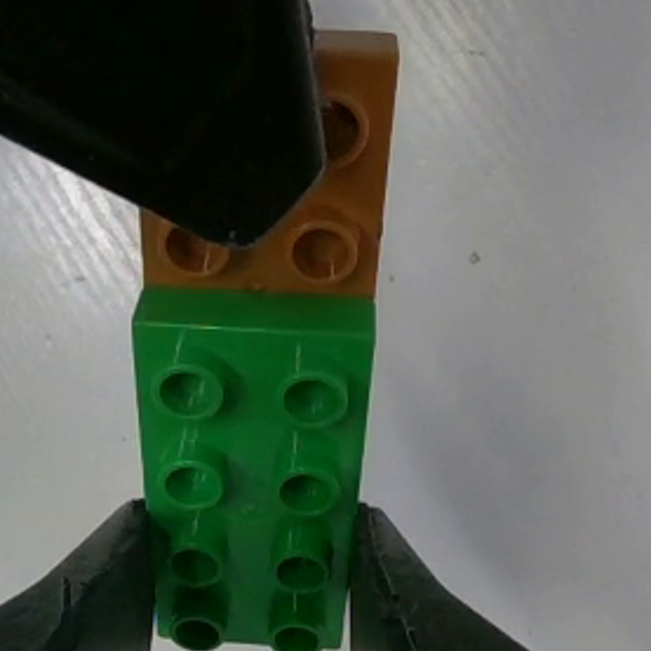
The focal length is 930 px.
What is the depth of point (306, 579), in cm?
14.1
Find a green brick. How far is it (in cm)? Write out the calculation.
Location: (252, 381)
Endpoints: (147, 467), (358, 479)
Span in the image = √((358 − 147)² + (479 − 467)²) = 211 px
True span ≈ 3.0 cm
Depth = focal length × true span ÷ span in the image = 930 × 3.0 ÷ 211 = 13.2 cm
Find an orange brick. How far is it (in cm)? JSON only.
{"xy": [325, 245], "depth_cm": 11.8}
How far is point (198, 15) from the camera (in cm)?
6.7
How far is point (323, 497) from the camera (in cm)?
13.2
